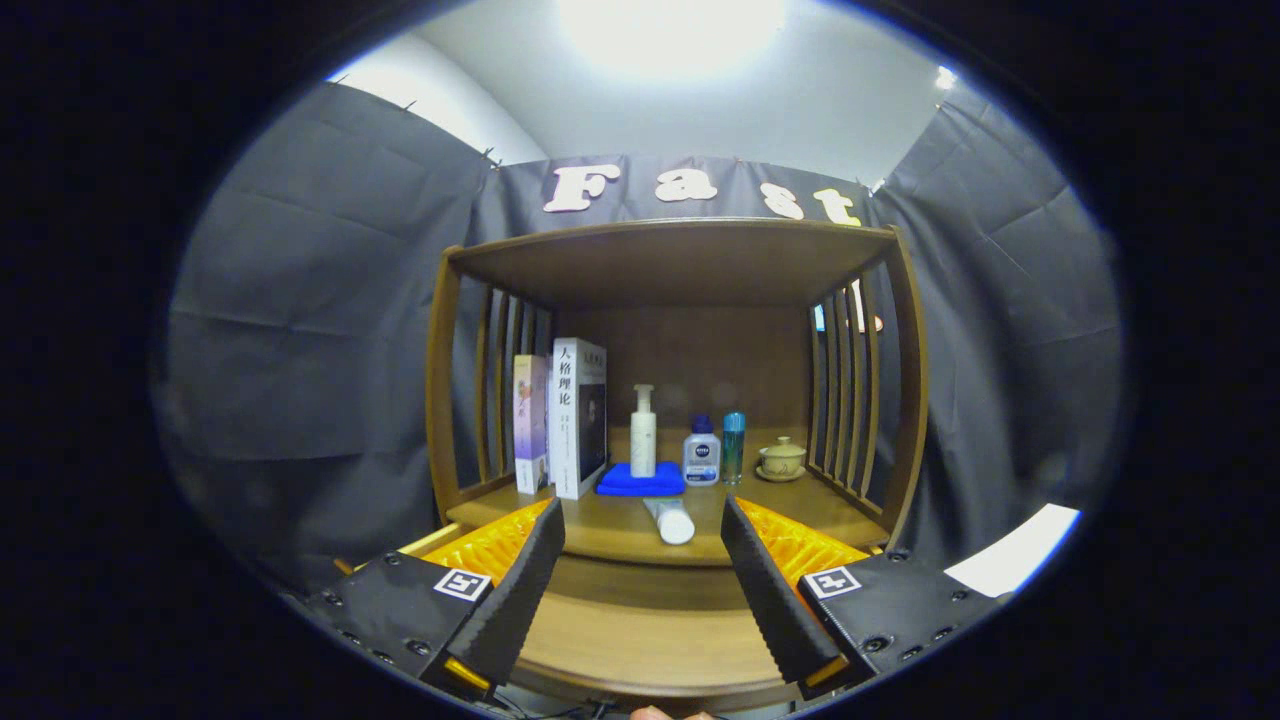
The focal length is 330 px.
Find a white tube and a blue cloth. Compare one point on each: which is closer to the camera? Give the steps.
White tube: pixel (668, 513), depth ≈ 32.8 cm
Blue cloth: pixel (624, 486), depth ≈ 45.8 cm
Depths: 32.8 < 45.8
Closer to the camera: white tube
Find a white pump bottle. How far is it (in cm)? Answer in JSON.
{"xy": [642, 418], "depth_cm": 52.3}
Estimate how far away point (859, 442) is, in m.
0.39
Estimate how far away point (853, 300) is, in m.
0.40
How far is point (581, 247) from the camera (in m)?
0.35
